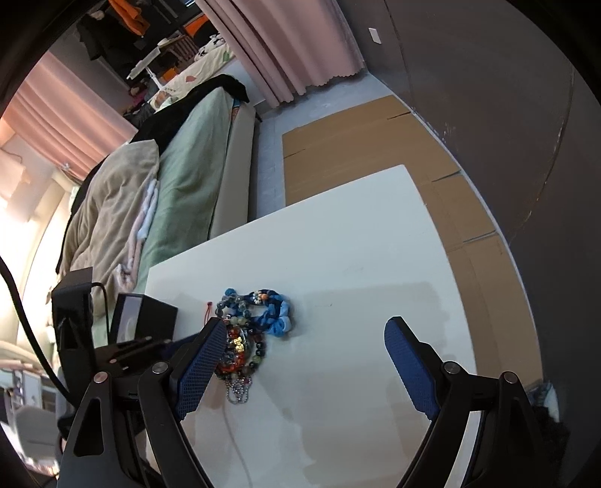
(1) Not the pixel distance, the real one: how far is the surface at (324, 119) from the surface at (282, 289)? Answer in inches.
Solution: The distance is about 45.8 in.
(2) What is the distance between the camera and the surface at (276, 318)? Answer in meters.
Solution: Estimated at 0.195 m.
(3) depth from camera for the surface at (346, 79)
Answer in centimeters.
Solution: About 122.0 cm.
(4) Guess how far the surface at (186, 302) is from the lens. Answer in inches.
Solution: I'd say 11.0 in.
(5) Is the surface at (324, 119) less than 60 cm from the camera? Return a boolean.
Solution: false
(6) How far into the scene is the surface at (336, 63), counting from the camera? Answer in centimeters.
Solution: It's 105.4 cm away.
